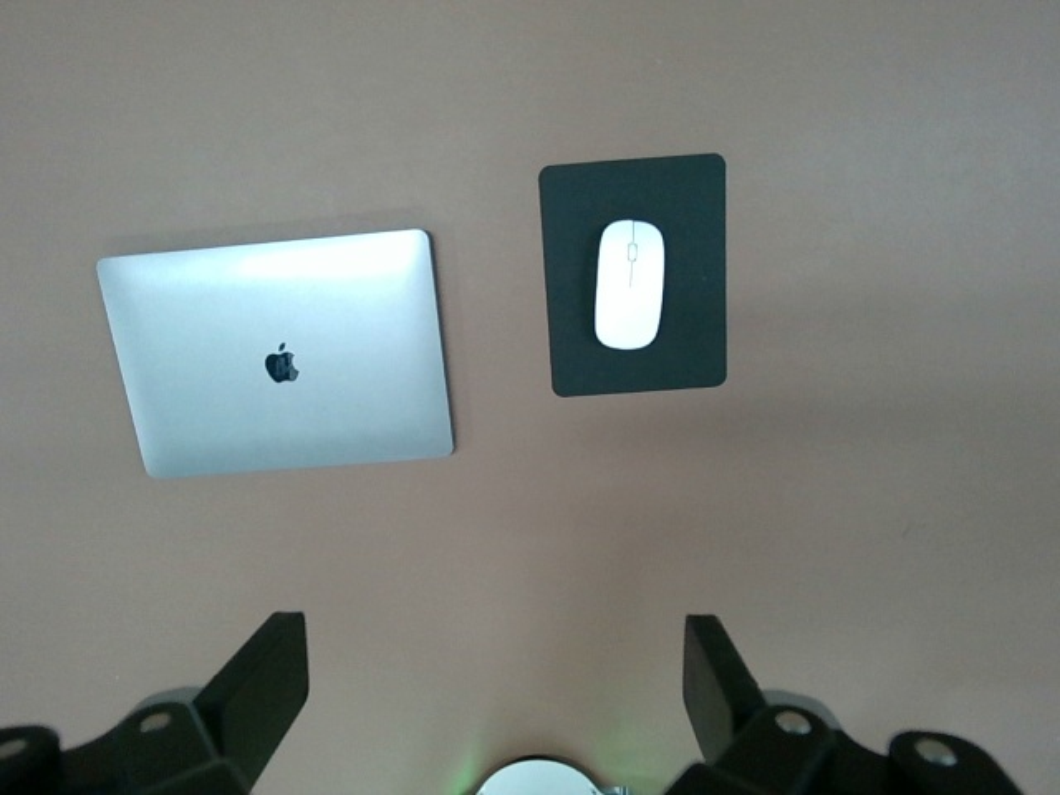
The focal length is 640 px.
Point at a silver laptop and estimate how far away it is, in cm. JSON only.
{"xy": [270, 355], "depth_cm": 59.6}
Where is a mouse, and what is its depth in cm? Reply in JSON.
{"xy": [631, 264], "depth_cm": 55.6}
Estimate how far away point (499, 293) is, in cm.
59.1
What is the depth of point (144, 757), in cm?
9.5
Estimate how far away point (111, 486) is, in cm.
63.6
